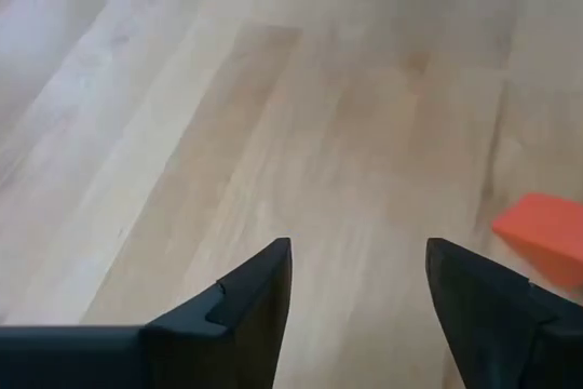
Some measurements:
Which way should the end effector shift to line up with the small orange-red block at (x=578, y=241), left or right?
Right
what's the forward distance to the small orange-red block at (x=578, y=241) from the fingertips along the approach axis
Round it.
1in
